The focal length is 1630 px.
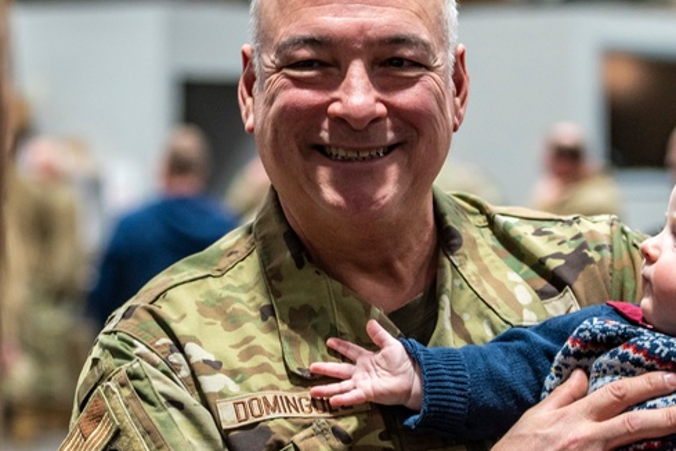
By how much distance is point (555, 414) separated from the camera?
74.6 inches

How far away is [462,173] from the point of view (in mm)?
8307

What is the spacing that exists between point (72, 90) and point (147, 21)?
0.89m

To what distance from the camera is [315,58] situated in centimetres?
208

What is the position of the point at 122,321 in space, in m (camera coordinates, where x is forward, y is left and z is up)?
(2.01, 0.27, -0.12)

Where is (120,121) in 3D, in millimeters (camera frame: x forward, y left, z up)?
(11889, 1590, 765)

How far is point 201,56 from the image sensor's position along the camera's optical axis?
39.5 ft

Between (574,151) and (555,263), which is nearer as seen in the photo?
(555,263)

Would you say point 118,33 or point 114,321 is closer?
point 114,321

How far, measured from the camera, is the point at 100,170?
38.3ft

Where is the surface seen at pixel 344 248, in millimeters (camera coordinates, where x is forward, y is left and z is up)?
(2123, -9, -30)

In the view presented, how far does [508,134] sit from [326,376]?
10372 mm

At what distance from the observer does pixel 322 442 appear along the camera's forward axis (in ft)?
6.40

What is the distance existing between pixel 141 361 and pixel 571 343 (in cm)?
52

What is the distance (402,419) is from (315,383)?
12 cm

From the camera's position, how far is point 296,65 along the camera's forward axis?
209cm

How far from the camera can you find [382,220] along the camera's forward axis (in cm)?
208

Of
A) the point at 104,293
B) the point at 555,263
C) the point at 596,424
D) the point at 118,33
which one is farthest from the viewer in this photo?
the point at 118,33

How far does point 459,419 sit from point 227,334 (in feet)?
1.00

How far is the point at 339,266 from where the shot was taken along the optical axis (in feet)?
7.01

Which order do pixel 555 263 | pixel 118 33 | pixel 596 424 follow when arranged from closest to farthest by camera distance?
pixel 596 424 < pixel 555 263 < pixel 118 33

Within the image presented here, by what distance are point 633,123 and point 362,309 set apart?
10.8 meters
